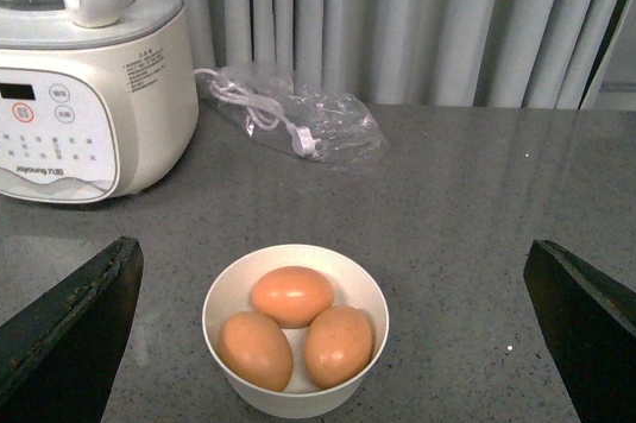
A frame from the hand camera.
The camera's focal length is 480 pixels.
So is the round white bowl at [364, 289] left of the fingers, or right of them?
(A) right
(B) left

(A)

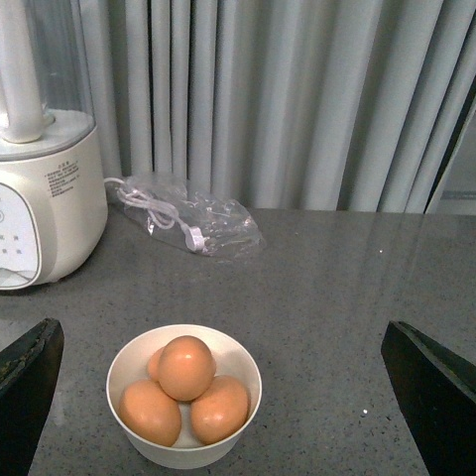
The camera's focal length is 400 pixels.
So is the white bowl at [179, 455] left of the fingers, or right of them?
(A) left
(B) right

(A)

